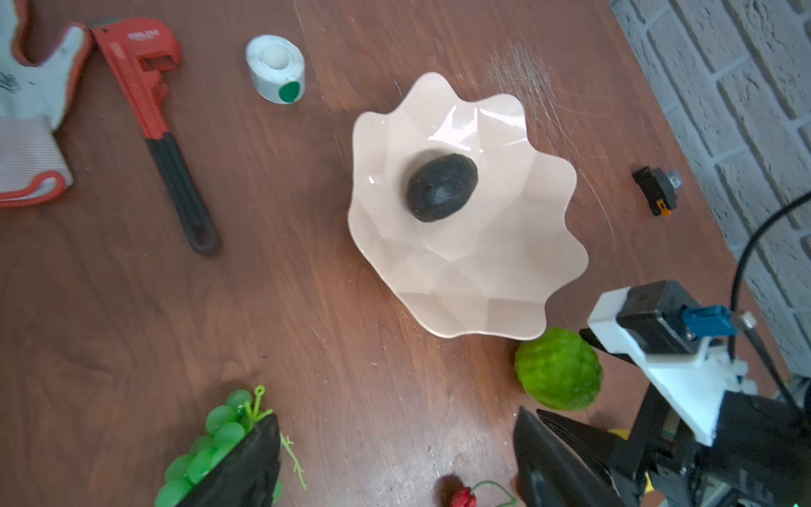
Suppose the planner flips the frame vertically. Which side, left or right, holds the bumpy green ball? right
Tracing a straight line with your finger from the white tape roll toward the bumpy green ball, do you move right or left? right
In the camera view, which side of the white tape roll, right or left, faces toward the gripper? right
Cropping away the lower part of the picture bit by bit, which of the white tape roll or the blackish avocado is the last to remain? the white tape roll
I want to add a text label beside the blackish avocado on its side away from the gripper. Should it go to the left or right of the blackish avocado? right
